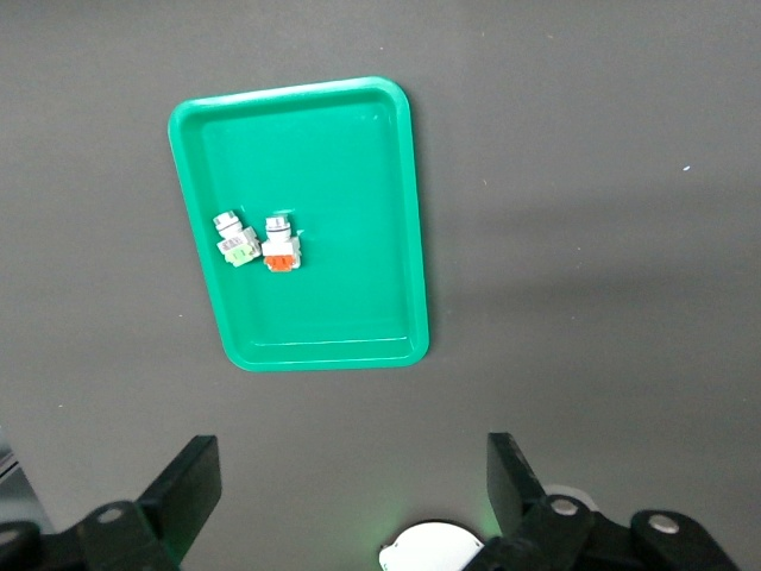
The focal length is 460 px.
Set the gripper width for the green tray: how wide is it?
27 centimeters.
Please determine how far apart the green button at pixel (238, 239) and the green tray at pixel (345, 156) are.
16 centimeters.
